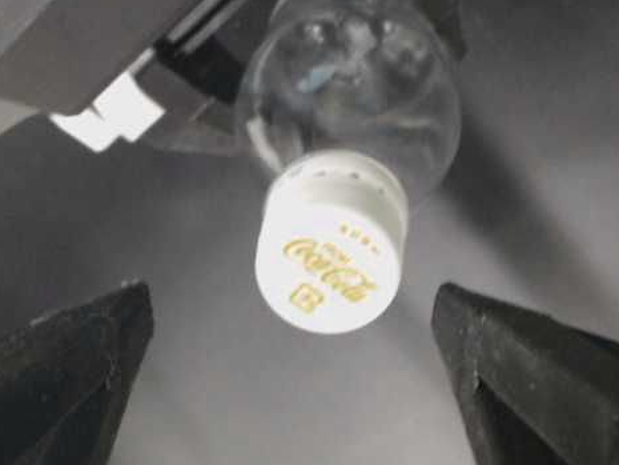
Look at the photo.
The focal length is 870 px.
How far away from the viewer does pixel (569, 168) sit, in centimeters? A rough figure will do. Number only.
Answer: 38
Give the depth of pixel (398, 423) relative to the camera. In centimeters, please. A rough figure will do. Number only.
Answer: 45
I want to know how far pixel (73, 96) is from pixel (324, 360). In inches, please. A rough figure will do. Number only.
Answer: 11
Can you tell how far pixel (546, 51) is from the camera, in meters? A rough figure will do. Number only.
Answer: 0.36
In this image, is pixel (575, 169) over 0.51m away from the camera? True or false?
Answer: false
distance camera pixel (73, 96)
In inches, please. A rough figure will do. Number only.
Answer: 7
